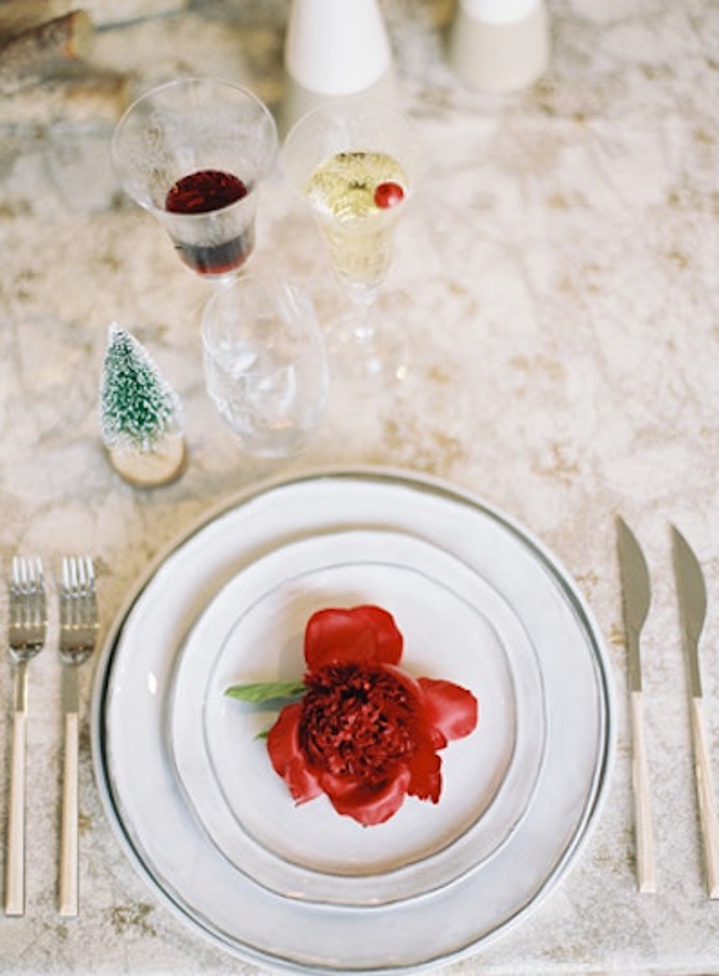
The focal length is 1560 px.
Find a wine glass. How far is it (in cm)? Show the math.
Pixel: (358, 216)
Edges: (351, 101), (369, 385)
Size in pixels = sqrt((369 - 351)^2 + (385 - 101)^2) = 285 px
Real size: about 16.8 cm
Distance from the camera = focal length * real size / size in pixels = 1560 * 16.8 / 285 = 92.0 cm
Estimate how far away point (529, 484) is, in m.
0.923
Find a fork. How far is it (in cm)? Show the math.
Pixel: (72, 658)
Edges: (65, 913), (79, 558)
Size in pixels = sqrt((79 - 65)^2 + (913 - 558)^2) = 355 px
Real size: about 20.2 cm
Distance from the camera = focal length * real size / size in pixels = 1560 * 20.2 / 355 = 88.8 cm
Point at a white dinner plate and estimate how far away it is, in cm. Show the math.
Pixel: (347, 924)
Edges: (99, 773), (610, 691)
Size in pixels = sqrt((610 - 99)^2 + (773 - 691)^2) = 518 px
Real size: about 27.9 cm
Distance from the camera = focal length * real size / size in pixels = 1560 * 27.9 / 518 = 84.0 cm
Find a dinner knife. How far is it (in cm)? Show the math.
Pixel: (635, 696)
Edges: (617, 516), (646, 890)
Size in pixels = sqrt((646 - 617)^2 + (890 - 516)^2) = 375 px
Real size: about 21.4 cm
Distance from the camera = focal length * real size / size in pixels = 1560 * 21.4 / 375 = 89.0 cm
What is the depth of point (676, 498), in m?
0.918
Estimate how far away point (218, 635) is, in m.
0.859
